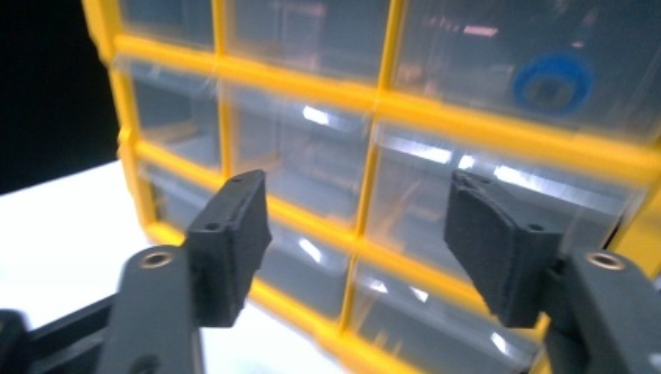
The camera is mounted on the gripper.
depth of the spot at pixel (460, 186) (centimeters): 9.9
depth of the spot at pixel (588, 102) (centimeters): 14.1
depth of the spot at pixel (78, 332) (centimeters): 6.8
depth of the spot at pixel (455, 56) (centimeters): 16.0
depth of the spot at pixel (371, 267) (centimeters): 21.8
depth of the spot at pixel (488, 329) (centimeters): 18.9
